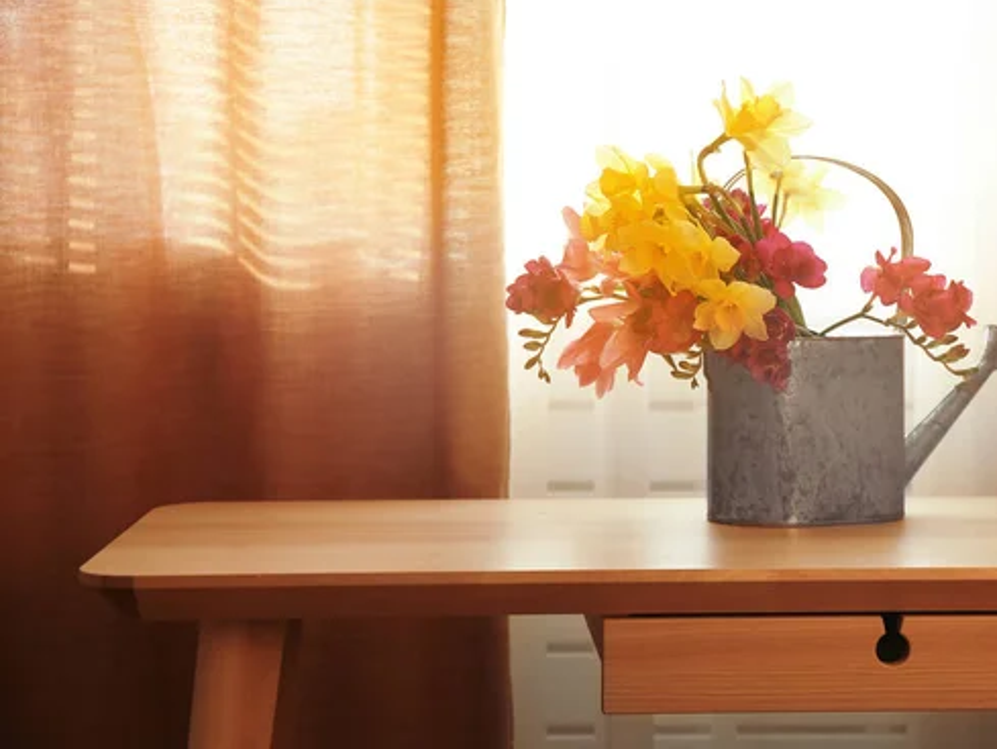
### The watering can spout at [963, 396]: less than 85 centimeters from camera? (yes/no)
no

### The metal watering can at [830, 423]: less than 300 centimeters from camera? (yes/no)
yes

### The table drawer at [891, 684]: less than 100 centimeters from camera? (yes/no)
no

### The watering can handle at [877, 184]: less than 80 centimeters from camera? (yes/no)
no

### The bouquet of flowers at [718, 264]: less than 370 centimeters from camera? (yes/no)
yes

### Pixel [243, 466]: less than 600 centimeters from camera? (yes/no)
yes

